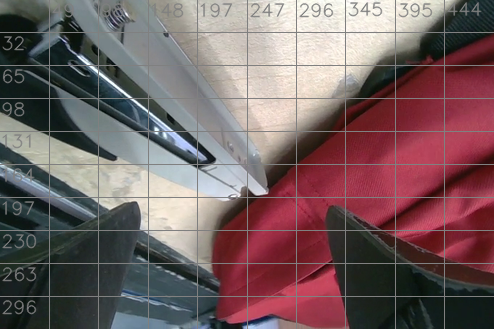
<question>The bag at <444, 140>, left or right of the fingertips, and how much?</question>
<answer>Around 11.3 cm to the right.</answer>
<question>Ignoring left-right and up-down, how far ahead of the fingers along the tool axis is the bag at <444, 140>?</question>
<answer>Something like 3.7 cm.</answer>
